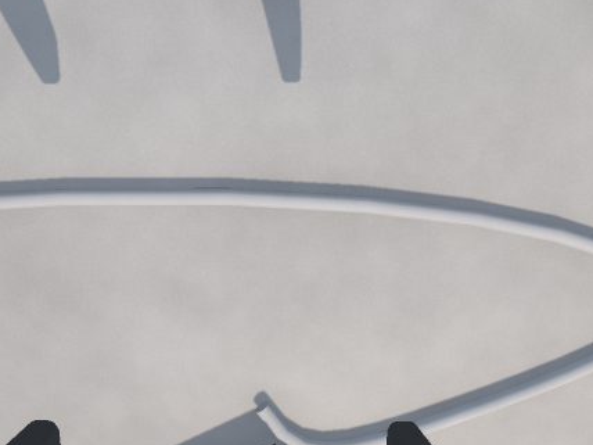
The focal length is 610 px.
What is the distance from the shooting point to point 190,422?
0.838ft

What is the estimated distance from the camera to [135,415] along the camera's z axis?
25.3cm

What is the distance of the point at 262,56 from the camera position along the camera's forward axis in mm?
221

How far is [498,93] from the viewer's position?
22.8 centimetres

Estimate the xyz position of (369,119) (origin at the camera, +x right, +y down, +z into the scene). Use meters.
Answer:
(0.027, -0.037, 0.228)

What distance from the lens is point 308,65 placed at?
0.22 meters

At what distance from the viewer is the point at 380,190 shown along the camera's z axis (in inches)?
9.25

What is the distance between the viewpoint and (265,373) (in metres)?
0.25

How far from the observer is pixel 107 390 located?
250 millimetres

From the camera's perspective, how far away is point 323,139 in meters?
0.23

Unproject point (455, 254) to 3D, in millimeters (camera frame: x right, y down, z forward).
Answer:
(62, 13, 243)

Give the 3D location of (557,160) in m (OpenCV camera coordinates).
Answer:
(0.097, -0.023, 0.236)
